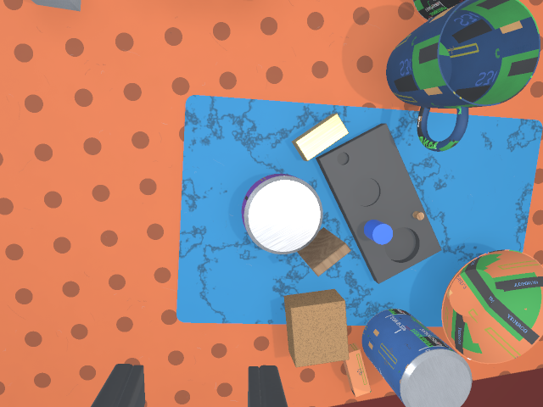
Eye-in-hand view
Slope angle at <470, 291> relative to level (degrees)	0
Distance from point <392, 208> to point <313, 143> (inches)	4.7
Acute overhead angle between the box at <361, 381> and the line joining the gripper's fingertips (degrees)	73
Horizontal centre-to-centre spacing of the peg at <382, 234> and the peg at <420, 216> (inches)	2.1
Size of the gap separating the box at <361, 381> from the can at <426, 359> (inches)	0.2
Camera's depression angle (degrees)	77
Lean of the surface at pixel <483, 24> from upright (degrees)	3
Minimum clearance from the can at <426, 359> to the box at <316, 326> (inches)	1.1
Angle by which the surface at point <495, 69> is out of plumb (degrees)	3
